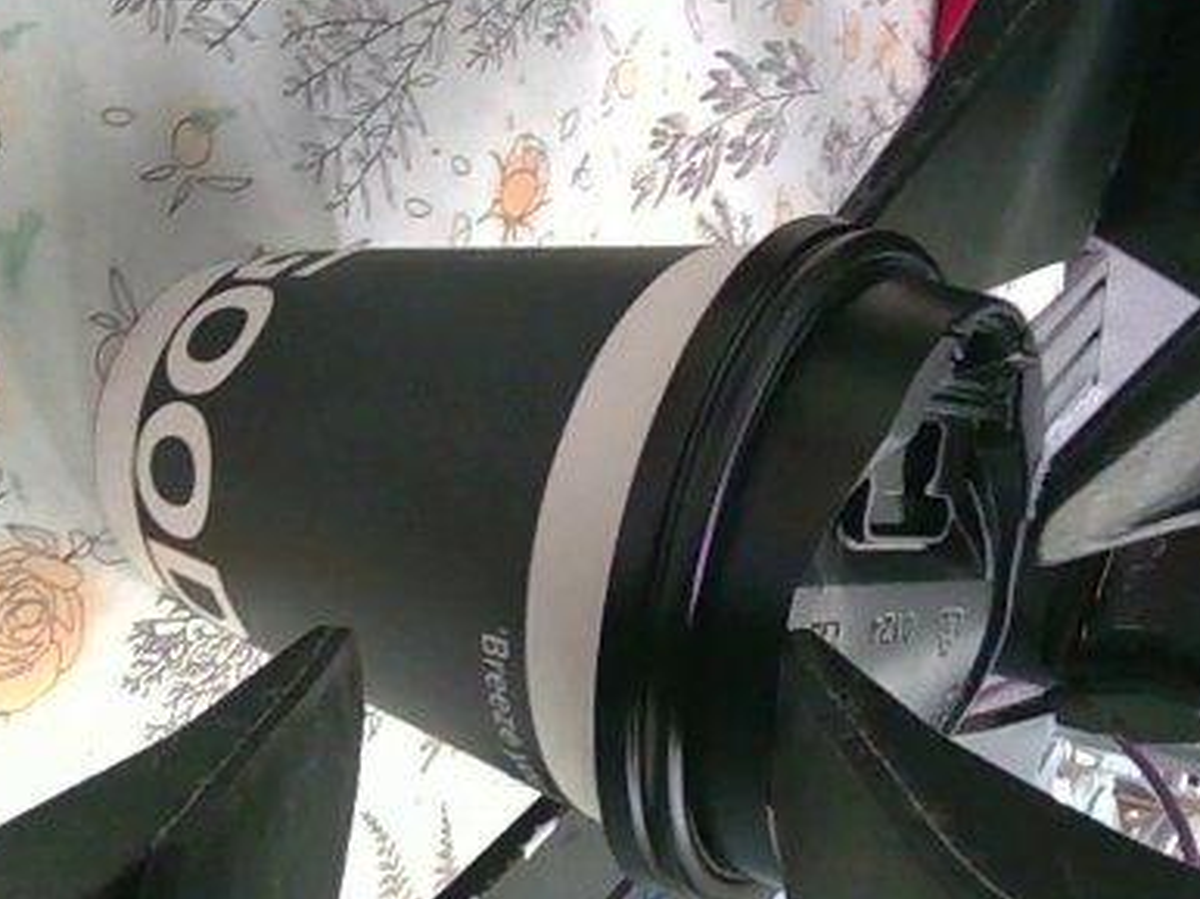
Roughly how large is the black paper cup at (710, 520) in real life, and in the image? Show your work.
Real span ≈ 12.0 cm
Edges: (271, 259), (977, 679)
Span in pixels = √((977 − 271)² + (679 − 259)²) = 821 px
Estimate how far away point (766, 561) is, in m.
0.140
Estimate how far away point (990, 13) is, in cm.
20.3
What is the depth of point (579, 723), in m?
0.149
